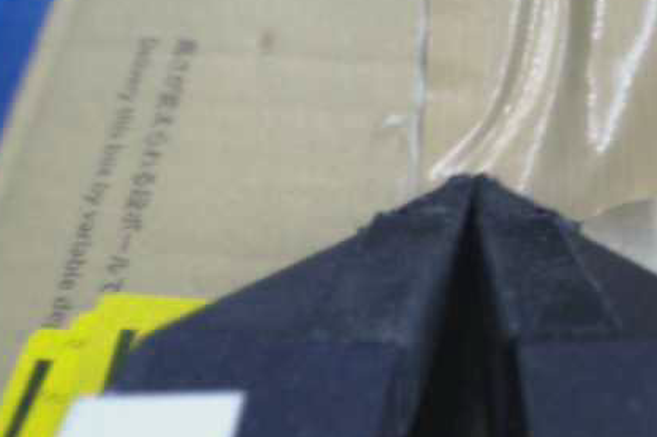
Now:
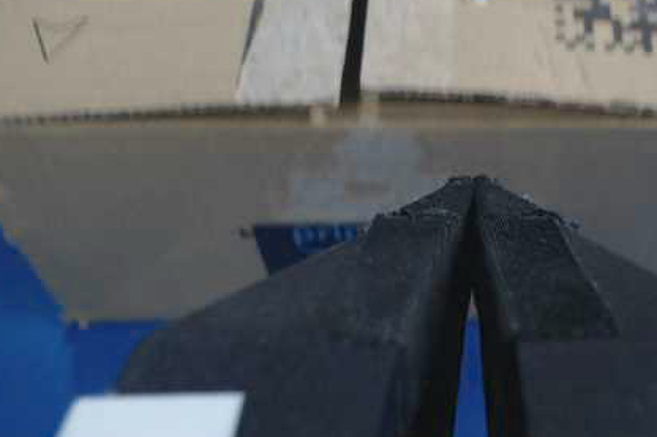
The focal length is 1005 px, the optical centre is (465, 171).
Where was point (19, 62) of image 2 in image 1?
out of view
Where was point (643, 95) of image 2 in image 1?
out of view
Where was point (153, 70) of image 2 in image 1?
out of view
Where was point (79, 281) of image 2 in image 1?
out of view
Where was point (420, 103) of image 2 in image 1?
out of view
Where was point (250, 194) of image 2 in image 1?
out of view
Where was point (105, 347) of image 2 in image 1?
out of view
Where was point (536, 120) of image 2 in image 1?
out of view
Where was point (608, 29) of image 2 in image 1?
out of view
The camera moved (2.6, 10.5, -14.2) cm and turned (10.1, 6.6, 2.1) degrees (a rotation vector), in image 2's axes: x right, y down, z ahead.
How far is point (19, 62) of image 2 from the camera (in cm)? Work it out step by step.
Same point in image 1: out of view, so can't triangulate
Depth ≈ 21.0 cm
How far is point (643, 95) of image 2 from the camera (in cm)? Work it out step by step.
Same point in image 1: out of view, so can't triangulate
Depth ≈ 20.8 cm
